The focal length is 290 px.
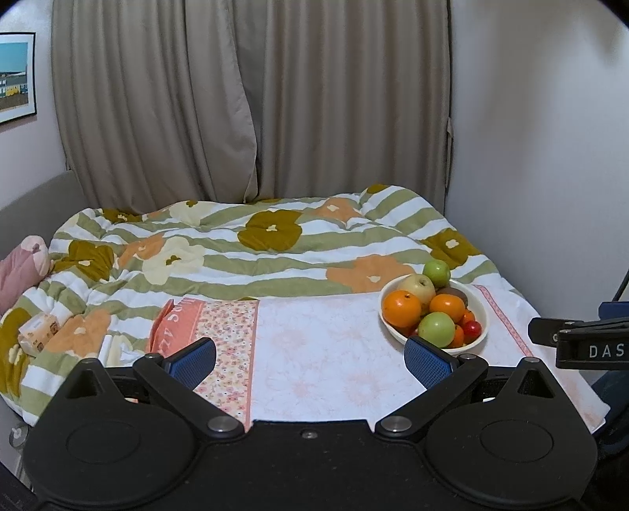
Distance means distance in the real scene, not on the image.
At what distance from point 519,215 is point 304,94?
3.603ft

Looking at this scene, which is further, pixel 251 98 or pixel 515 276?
pixel 251 98

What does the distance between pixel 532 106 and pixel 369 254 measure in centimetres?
86.6

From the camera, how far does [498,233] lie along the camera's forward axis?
1.09 metres

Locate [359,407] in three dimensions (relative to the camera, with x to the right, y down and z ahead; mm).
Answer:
(66, 177, 352)

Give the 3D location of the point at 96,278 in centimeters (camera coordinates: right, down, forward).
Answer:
(-81.0, 2.1, 89.9)

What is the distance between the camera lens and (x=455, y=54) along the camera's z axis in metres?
1.05

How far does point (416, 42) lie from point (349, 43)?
1.147 feet

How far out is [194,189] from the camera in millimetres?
1400

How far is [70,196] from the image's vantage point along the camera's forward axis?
45.60 inches

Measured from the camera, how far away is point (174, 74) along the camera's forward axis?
1.07 m

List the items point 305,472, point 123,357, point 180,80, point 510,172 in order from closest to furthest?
point 305,472 < point 123,357 < point 510,172 < point 180,80

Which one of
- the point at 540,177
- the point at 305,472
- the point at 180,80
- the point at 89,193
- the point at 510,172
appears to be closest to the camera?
the point at 305,472

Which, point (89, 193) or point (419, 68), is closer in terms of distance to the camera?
point (419, 68)

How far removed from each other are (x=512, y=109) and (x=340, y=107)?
0.81 m

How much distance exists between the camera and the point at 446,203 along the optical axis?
5.008ft

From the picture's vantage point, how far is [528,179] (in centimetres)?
83.9

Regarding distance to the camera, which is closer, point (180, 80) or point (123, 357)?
point (123, 357)

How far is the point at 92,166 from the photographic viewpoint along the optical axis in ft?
4.10

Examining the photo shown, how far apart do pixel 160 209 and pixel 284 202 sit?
68.5cm

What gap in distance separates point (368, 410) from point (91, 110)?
5.901ft

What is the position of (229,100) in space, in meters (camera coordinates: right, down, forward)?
(-0.345, -0.747, 1.080)

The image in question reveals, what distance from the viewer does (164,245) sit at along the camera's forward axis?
1068 mm
